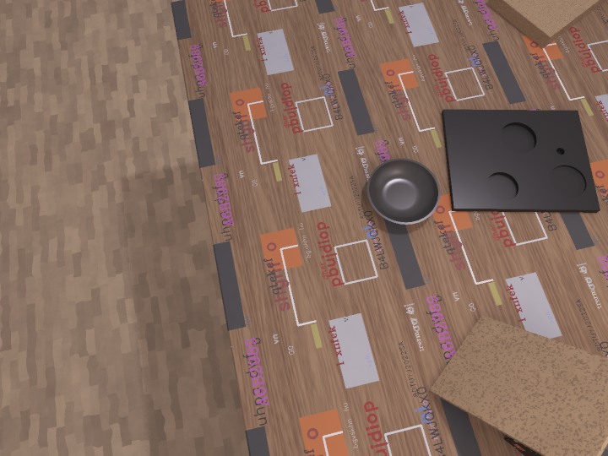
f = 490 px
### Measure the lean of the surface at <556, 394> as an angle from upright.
about 43 degrees

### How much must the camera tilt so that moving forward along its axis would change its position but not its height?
about 69 degrees

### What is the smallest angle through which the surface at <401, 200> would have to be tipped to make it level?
about 0 degrees

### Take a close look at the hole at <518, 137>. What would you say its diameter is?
about 53 millimeters

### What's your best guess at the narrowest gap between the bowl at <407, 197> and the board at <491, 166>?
about 24 millimeters

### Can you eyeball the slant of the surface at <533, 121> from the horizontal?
about 0 degrees

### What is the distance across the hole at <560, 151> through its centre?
about 12 millimeters

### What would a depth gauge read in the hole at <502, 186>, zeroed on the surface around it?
about 7 millimeters

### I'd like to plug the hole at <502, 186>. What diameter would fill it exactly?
about 45 millimeters

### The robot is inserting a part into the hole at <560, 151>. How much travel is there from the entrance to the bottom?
about 8 millimeters

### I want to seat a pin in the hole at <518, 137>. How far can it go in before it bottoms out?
about 7 millimeters

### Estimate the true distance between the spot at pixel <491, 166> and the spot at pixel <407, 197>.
about 132 millimeters

